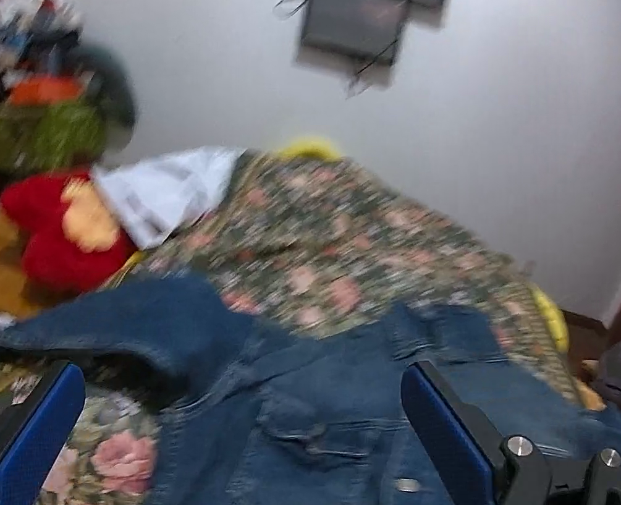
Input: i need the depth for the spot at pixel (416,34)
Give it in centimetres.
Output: about 139 cm
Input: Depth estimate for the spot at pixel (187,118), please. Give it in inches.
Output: about 63 in
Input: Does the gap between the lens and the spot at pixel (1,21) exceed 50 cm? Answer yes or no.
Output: yes
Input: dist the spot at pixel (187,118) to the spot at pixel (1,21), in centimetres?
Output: about 108 cm
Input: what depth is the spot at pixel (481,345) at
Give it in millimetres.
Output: about 477 mm
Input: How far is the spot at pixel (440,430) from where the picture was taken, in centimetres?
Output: about 9 cm
